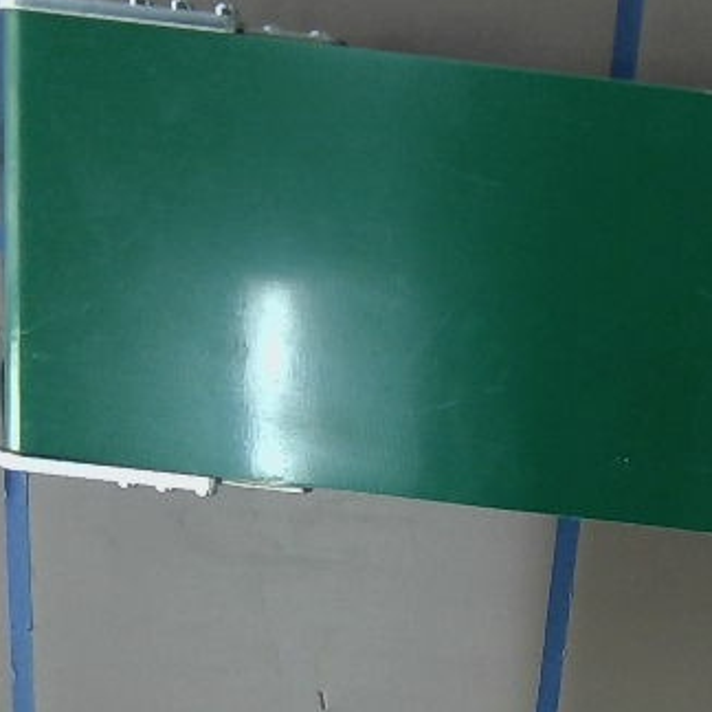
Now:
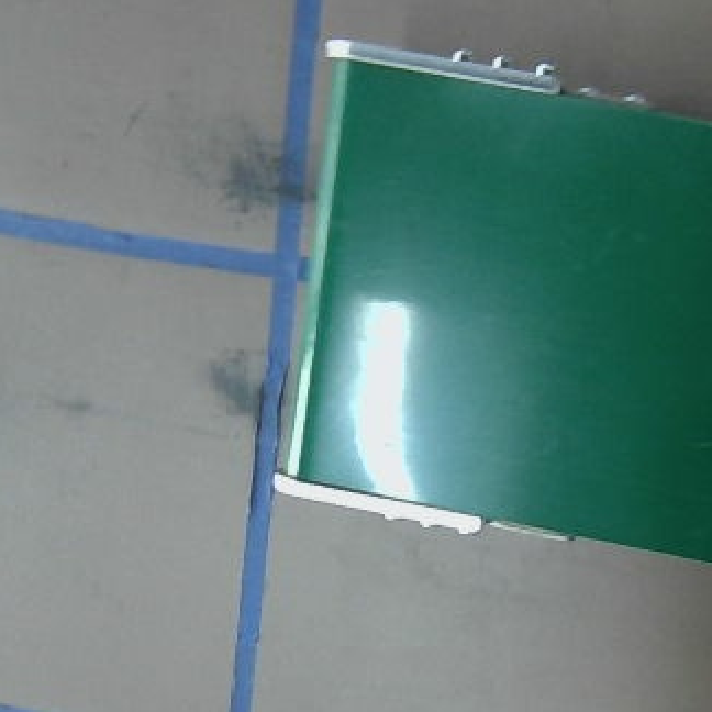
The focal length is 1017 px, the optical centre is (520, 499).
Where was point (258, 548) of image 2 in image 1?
[20, 532]
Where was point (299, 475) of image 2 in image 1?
[21, 450]
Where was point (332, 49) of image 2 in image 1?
[0, 0]
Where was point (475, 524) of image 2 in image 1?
[208, 484]
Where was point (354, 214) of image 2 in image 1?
[39, 171]
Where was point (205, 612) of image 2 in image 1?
out of view
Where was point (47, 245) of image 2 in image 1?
out of view
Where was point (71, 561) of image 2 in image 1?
out of view
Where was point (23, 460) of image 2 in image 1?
out of view
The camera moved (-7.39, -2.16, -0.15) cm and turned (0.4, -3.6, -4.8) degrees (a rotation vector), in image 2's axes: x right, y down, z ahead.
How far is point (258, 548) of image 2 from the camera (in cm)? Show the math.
In image 1: (20, 532)
Lens distortion: small
With the camera's turn undone = (20, 532) rotated by (-0.4, 3.6, 4.8) degrees = (96, 500)
Parallax in x = 96 − 258 = -162 px
Pixels from centre = 96 − 520 = -424 px
Depth = (focal length × move right − pixels from centre × move ahead) / parallax = (1017 × (-7.39) − (-424) × (-0.15)) / (-162) = (-7515.63 − 63.6) / (-162) = -7579.23 / (-162) = 46.8 cm
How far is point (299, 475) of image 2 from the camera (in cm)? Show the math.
In image 1: (21, 450)
Lens distortion: small
With the camera's turn undone = (21, 450) rotated by (-0.4, 3.6, 4.8) degrees = (103, 421)
Parallax in x = 103 − 299 = -196 px
Pixels from centre = 103 − 520 = -417 px
Depth = (focal length × move right − pixels from centre × move ahead) / parallax = (1017 × (-7.39) − (-417) × (-0.15)) / (-196) = (-7515.63 − 62.55) / (-196) = -7578.18 / (-196) = 38.7 cm
